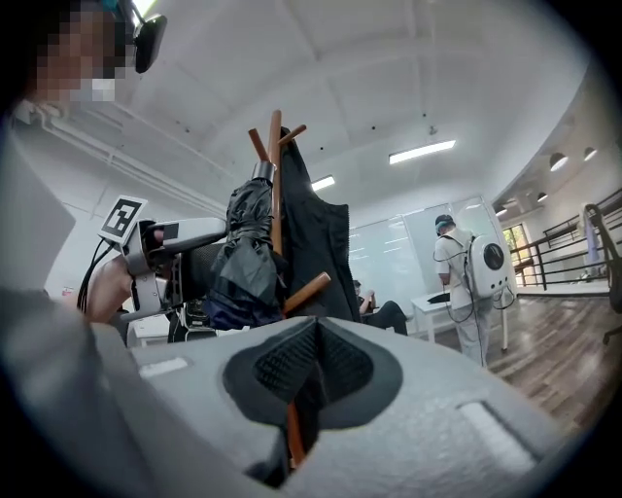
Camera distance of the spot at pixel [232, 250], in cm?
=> Looks like 18.3 cm.
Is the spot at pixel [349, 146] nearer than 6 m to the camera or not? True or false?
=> true
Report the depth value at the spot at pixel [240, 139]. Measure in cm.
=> Close to 222.3 cm.
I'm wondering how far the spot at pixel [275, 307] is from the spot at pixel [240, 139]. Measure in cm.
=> Close to 316.0 cm.
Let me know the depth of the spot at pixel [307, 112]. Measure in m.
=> It's roughly 1.970 m from the lens.
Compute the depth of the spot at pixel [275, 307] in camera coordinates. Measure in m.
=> 0.192 m or so.
